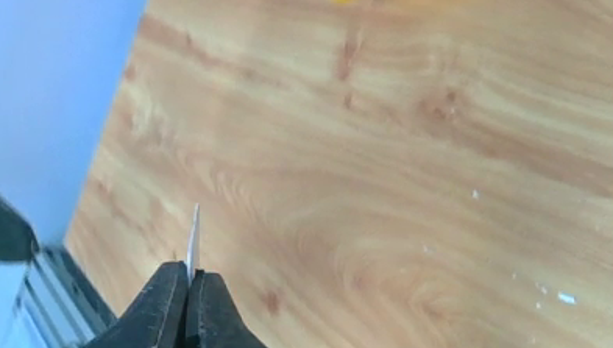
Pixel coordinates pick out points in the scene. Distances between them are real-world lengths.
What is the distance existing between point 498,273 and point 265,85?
0.240m

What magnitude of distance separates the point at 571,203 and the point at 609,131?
35 millimetres

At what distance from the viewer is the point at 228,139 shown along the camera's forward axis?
1.732ft

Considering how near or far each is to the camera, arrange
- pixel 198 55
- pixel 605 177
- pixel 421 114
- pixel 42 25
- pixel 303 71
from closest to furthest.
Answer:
pixel 605 177
pixel 421 114
pixel 303 71
pixel 198 55
pixel 42 25

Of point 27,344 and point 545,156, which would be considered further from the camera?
point 27,344

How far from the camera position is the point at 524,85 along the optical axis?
0.352 meters

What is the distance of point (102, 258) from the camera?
64.2cm

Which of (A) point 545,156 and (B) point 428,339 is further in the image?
(B) point 428,339

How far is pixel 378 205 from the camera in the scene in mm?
404

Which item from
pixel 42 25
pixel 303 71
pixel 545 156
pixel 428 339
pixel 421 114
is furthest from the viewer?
pixel 42 25

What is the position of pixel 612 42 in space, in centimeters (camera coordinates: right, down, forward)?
(13.7, -5.9, 32.5)

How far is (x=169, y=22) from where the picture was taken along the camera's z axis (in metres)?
0.642

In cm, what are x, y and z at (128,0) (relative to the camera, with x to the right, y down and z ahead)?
(-19.6, -19.0, 72.3)

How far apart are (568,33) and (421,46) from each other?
0.086 m

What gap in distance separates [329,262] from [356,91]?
110 mm

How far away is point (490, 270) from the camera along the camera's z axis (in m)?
0.343

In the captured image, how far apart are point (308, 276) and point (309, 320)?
0.028m

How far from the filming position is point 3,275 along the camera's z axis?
76.3 centimetres

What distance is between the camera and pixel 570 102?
33.3 cm

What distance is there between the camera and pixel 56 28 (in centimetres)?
69.1

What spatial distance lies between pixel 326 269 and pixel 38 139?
0.442 m

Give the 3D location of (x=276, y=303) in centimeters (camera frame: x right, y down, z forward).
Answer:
(-2.1, 8.7, 44.8)
